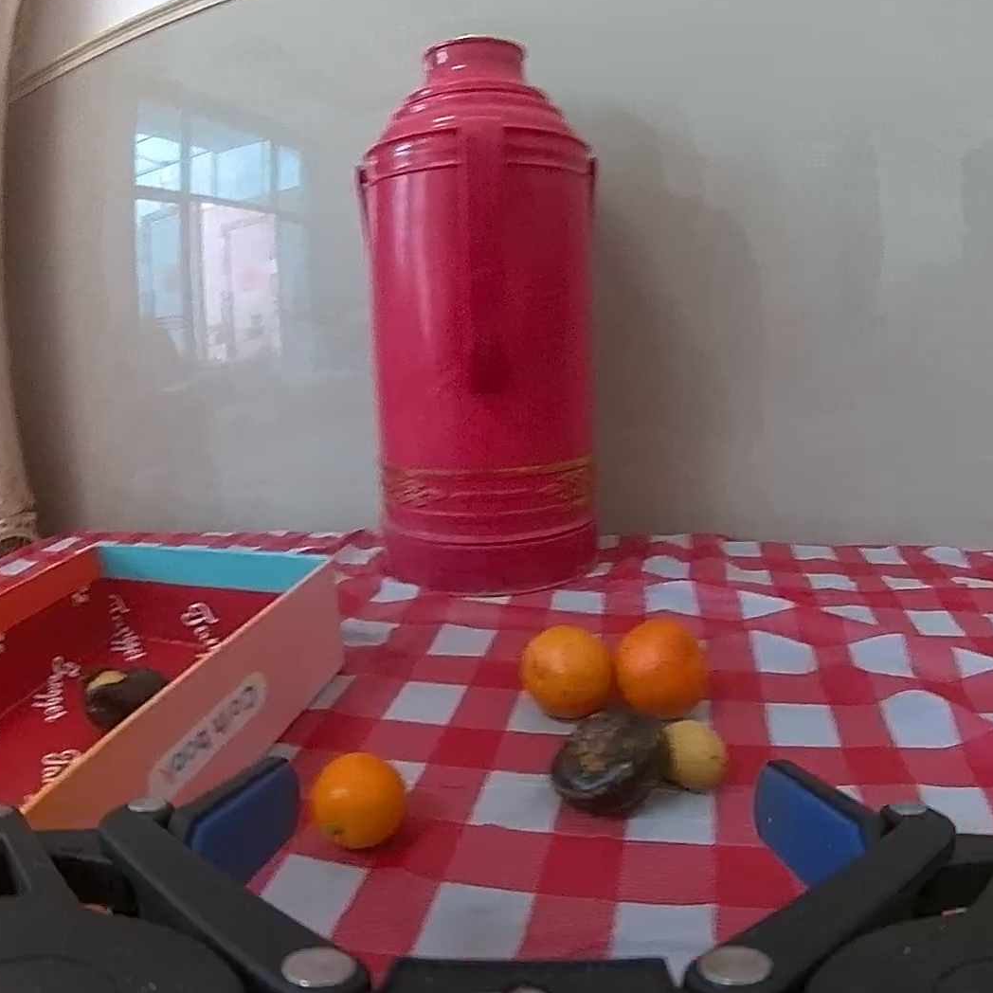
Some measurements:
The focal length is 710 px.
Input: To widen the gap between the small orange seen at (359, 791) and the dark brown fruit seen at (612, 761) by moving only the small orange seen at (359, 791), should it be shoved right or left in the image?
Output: left
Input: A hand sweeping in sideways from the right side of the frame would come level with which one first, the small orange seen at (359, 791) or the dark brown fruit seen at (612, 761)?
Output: the dark brown fruit
